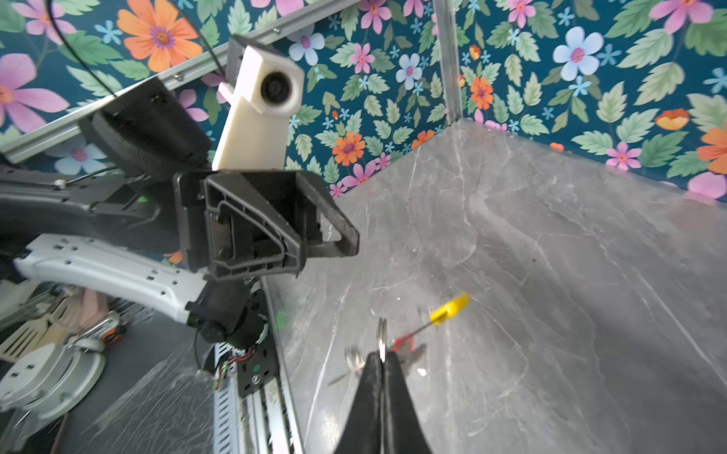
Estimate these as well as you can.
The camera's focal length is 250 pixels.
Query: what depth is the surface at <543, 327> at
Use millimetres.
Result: Looks like 364 mm.
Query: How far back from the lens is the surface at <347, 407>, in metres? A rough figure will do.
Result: About 0.07 m from the camera.
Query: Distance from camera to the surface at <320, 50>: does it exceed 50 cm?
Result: yep
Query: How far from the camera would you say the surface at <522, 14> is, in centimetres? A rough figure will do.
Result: I'd estimate 55 cm.
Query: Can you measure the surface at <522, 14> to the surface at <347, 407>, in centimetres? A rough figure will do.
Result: Best guess: 73 cm.
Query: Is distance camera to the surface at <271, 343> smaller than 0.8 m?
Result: yep
